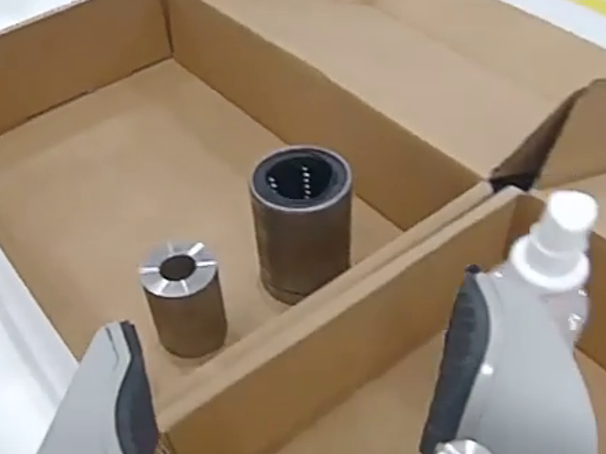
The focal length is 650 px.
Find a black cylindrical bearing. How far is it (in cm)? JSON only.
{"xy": [287, 224], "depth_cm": 31.8}
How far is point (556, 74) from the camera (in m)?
0.504
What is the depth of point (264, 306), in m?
0.365
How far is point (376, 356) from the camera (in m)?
0.318
